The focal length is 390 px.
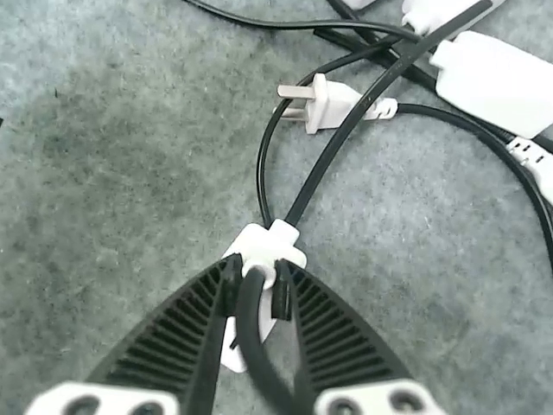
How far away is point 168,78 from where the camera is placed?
17.6 centimetres

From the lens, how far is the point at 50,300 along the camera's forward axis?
0.512 feet

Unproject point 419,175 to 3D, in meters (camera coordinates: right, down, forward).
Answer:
(0.061, -0.014, 0.177)

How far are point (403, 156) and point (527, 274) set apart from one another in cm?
7.5

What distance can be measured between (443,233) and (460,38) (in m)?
0.084

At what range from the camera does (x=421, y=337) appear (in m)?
0.164

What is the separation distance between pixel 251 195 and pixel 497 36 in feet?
0.474

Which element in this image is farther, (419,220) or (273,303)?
(419,220)

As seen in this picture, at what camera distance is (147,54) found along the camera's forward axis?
17.7 centimetres

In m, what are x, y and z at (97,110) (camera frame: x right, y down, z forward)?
(-0.082, -0.043, 0.171)

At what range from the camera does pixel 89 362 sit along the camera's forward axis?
6.04 inches

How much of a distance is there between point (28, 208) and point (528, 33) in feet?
0.806

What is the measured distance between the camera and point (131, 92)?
0.569ft

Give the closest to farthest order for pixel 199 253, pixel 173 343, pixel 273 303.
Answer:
pixel 173 343 < pixel 273 303 < pixel 199 253

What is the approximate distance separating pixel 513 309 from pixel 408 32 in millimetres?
130

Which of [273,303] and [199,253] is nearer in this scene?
[273,303]

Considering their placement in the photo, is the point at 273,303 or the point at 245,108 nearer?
the point at 273,303

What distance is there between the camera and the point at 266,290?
125mm

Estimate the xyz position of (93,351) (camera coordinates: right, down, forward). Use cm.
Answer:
(-7.6, 5.7, 15.4)

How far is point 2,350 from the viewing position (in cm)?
15.1

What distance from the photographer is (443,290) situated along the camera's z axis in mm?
168

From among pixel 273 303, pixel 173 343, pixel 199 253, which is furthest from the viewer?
pixel 199 253

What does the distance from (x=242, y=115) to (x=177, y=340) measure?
0.112 meters
